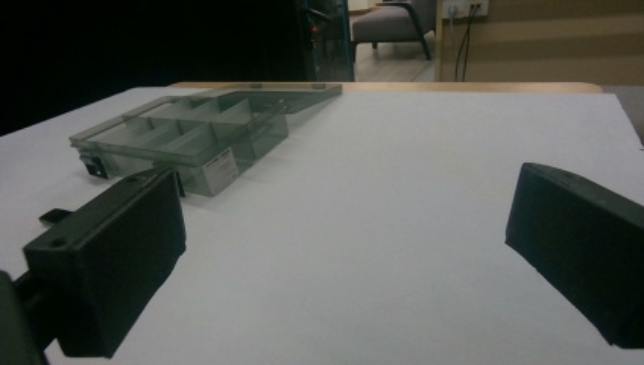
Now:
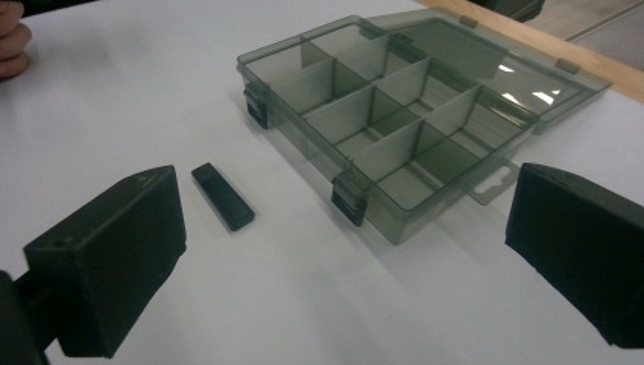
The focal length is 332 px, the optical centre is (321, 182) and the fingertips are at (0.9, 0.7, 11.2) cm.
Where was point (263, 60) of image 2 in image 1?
[95, 136]
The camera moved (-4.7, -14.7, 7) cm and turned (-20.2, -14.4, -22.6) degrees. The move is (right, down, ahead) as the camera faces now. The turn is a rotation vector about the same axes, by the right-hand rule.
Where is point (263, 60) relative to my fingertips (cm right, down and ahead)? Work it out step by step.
In image 1: (95, 136)
Lens distortion: small
Without the rotation = (95, 136) rotated by (20.2, 14.4, 22.6) degrees = (233, -53)
Parallax in y = -53 − 60 = -113 px
Pixels from centre = -53 − 182 = -235 px
Depth = (focal length × move down − pixels from centre × move ahead) / parallax = (332 × (-14.7) − (-235) × 7) / (-113) = (-4880.4 − (-1645)) / (-113) = -3235.4 / (-113) = 28.6 cm
Right of the camera = (x − centre x) × depth / focal length = (263 − 321) × 28.6 / 332 = -5.0 cm
Down from the camera = (y − centre y) × depth / focal length = (60 − 182) × 28.6 / 332 = -10.5 cm
Offset = (right, down, depth) − fingertips = (-5.0, -10.5, 28.6) − (0.9, 0.7, 11.2) = (-5.9, -11.2, 17.4) cm
Is that point where the fingertips would close? no
